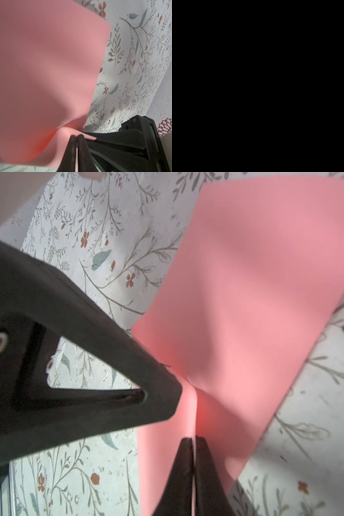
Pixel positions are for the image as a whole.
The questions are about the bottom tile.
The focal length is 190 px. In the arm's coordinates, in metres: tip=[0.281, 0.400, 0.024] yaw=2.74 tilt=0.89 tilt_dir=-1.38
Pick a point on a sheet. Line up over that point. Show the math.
Sheet: pixel (263, 291)
Spot straight below the gripper: (199, 446)
Error right in the image ≈ 0.040 m
Error up in the image ≈ 0.068 m
Image right, in the arm's axes = (cos(yaw), sin(yaw)) = (cos(2.74), sin(2.74)) = (-0.920, 0.391)
Image up, in the arm's axes = (-sin(yaw), cos(yaw)) = (-0.391, -0.920)
Move = error right × image right + error up × image up = 0.040 × (-0.920, 0.391) + 0.068 × (-0.391, -0.920) = (-0.063, -0.047) m
Goal = tip + move = (0.281, 0.400) + (-0.063, -0.047) = (0.218, 0.353) m
Length of the move = √((-0.063)² + (-0.047)²) = 0.079 m
Lined up to begin with (within 0.02 m)? 0.079 ≥ 0.02, so no
